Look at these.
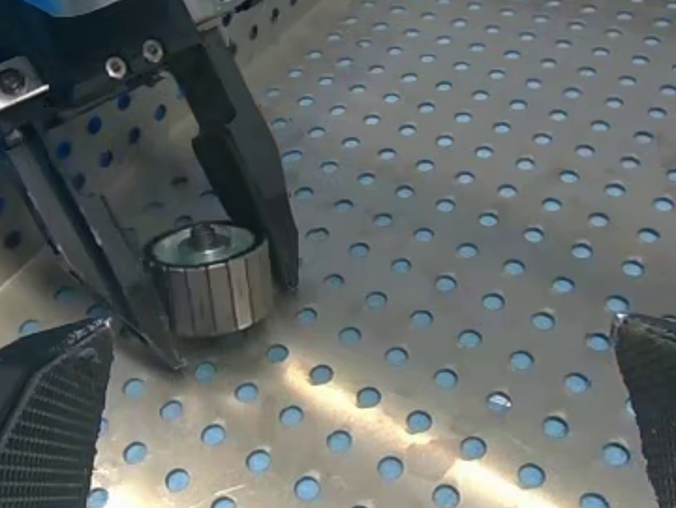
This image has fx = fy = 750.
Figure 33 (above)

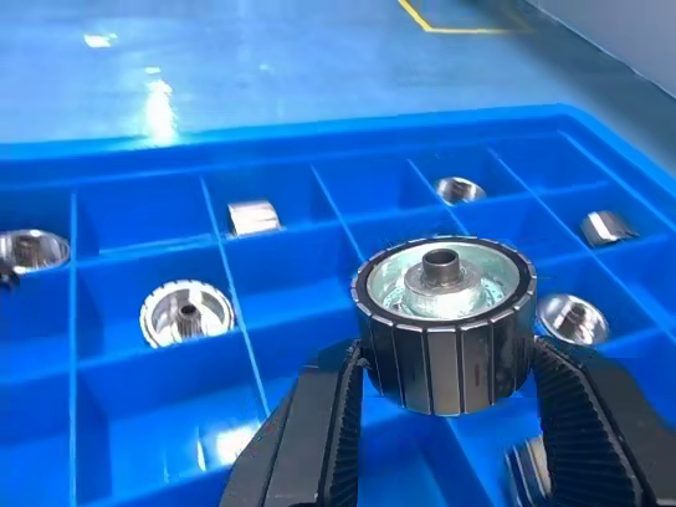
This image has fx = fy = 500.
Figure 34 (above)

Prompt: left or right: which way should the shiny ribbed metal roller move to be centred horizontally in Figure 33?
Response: right

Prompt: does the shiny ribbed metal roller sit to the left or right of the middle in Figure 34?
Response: right

